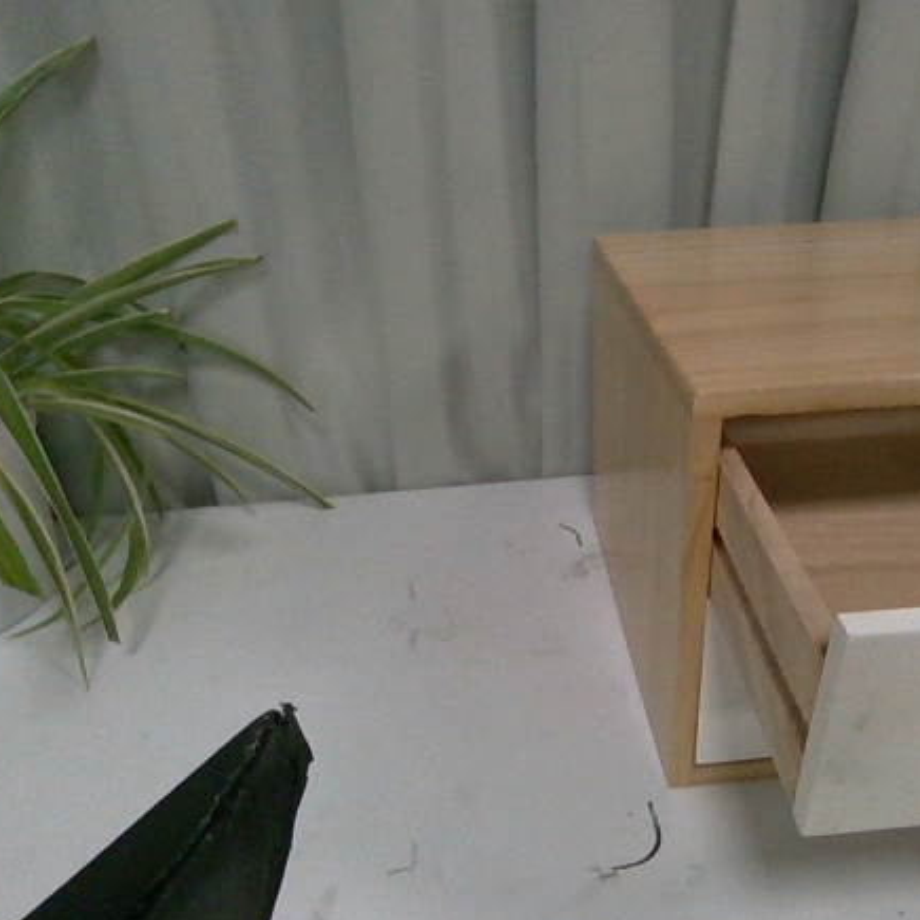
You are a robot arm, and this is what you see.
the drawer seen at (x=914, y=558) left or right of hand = Right.
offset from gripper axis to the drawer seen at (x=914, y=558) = Right 15.0 centimeters, then down 12.3 centimeters.
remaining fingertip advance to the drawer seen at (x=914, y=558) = 22.2 centimeters.
